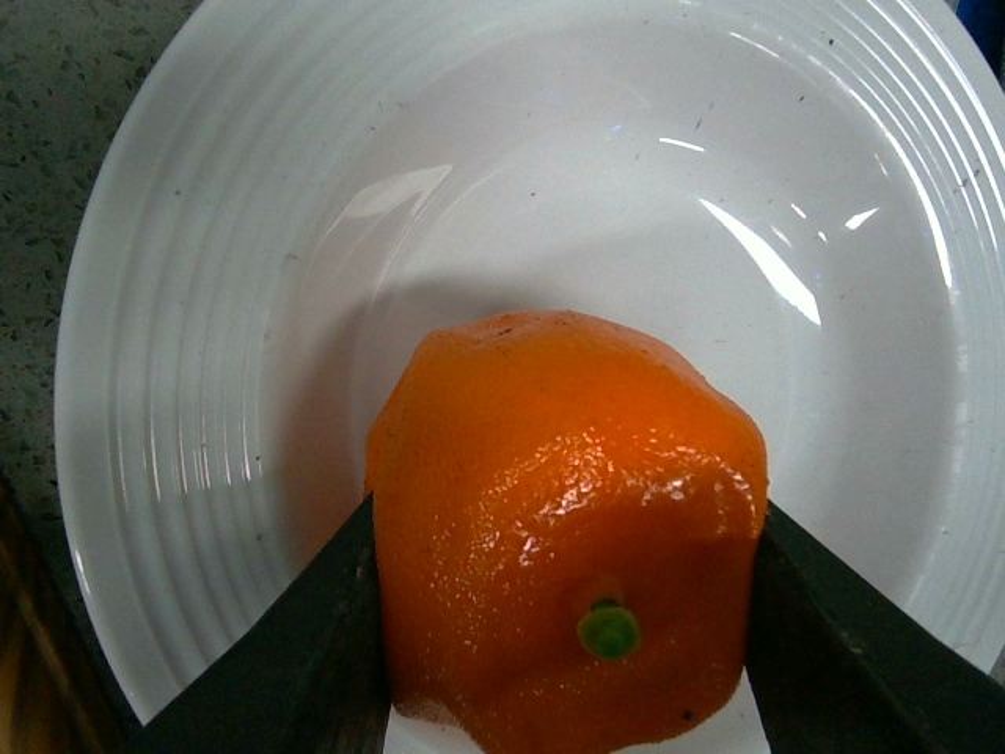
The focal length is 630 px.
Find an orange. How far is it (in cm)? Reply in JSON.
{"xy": [567, 486], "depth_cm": 7.3}
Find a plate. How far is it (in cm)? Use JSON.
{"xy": [765, 189], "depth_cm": 14.7}
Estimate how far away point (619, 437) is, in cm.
7.5
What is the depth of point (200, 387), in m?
0.099
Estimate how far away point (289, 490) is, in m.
0.109
